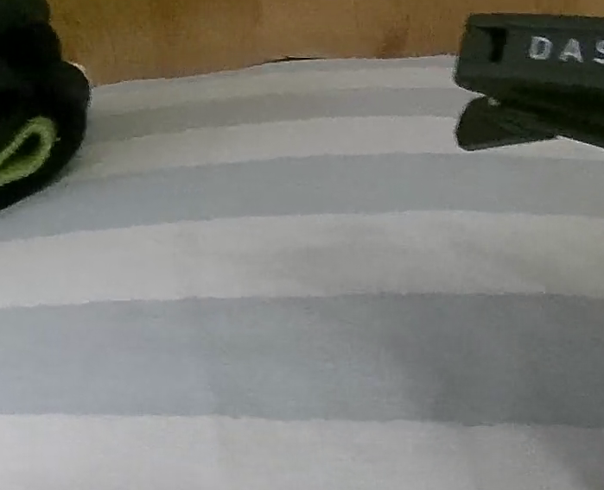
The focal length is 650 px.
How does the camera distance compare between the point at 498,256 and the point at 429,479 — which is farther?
the point at 498,256

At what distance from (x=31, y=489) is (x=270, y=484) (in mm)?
80

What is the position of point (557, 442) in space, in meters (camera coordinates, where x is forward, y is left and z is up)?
(0.183, -0.080, -0.059)

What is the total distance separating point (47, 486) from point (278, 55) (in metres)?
0.444

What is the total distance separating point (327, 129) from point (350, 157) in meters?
0.045

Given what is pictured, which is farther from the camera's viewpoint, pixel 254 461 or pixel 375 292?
pixel 375 292

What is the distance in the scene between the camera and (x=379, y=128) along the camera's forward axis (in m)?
0.392

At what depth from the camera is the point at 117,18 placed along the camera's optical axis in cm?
54.6

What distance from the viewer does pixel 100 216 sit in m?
0.338

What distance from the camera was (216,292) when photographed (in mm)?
267

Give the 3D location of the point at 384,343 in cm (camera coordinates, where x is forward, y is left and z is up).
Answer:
(23.0, -2.9, -3.5)

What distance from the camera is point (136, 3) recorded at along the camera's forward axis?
537 mm

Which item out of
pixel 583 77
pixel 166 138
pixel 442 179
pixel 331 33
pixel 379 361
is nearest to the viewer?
pixel 583 77

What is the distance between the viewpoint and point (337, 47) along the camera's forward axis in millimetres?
543

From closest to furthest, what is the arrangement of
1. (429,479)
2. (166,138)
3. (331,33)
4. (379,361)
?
(429,479)
(379,361)
(166,138)
(331,33)

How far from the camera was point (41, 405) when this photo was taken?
22.1 centimetres

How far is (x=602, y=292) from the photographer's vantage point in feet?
0.796

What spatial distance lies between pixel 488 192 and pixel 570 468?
0.171m

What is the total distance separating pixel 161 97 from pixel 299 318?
307mm

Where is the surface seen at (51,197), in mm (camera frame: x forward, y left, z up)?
(367, 148, 33)

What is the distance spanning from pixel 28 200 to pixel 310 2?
290 millimetres

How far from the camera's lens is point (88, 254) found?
0.307m

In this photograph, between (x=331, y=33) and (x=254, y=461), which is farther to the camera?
(x=331, y=33)
